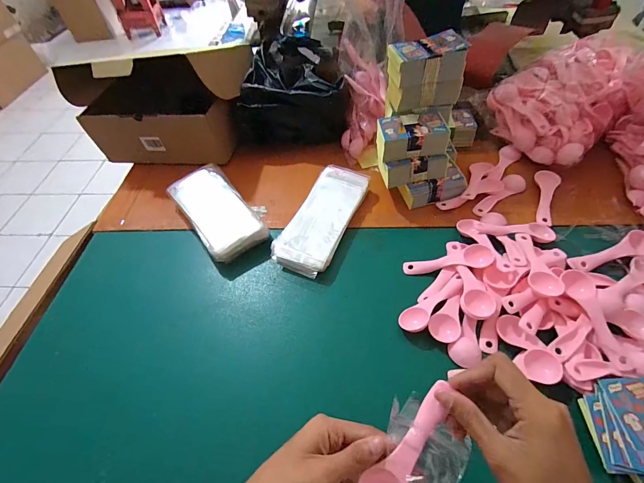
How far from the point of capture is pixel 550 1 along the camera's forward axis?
718 millimetres

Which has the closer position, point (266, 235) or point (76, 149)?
point (266, 235)

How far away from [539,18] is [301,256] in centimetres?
81.5

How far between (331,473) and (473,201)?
0.418 m

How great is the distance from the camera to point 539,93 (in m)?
0.535

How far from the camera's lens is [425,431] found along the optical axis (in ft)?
0.805

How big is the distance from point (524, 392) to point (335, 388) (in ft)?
0.808

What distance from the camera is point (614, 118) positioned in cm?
56.3

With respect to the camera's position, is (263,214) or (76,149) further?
(76,149)

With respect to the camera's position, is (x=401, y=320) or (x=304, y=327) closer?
(x=401, y=320)

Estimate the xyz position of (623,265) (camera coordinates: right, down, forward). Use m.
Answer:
(0.388, 0.030, 0.413)

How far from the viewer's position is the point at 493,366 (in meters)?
0.225

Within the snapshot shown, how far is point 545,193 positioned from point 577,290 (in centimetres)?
18.9

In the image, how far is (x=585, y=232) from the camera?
0.470 metres

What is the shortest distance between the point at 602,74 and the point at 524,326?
493 mm

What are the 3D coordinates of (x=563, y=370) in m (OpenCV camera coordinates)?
(0.252, 0.134, 0.334)

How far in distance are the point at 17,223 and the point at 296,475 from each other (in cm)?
225.3

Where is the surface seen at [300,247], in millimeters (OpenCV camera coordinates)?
(-31, 9, 459)

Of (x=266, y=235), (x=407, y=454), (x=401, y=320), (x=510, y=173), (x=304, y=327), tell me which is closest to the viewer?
(x=407, y=454)

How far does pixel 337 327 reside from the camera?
42.5cm

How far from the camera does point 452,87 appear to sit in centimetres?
46.8

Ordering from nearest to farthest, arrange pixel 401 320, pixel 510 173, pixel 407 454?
pixel 407 454 → pixel 401 320 → pixel 510 173

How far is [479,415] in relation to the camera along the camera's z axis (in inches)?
8.80
